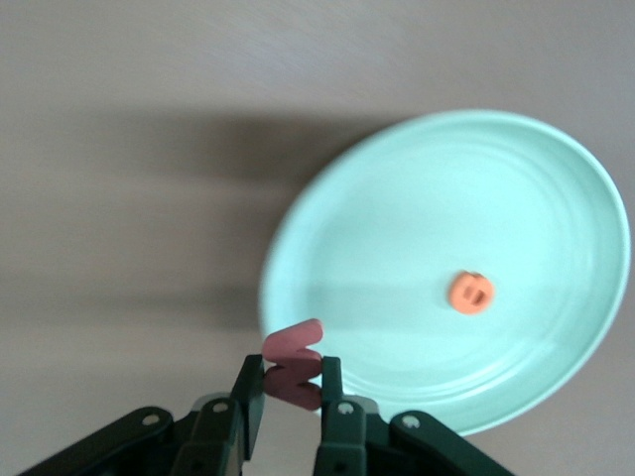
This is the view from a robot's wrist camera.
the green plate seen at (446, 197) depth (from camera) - 20 cm
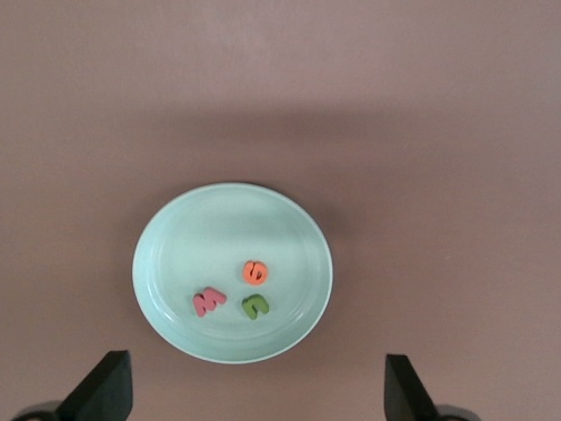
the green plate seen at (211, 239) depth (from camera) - 44 cm
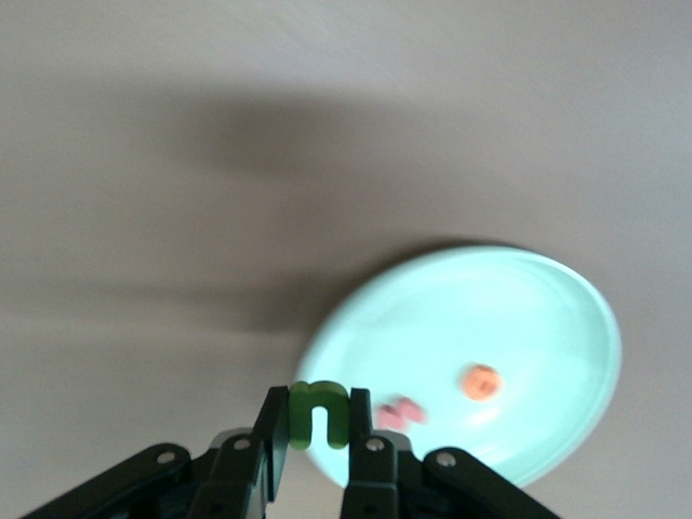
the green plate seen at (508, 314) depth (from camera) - 26 cm
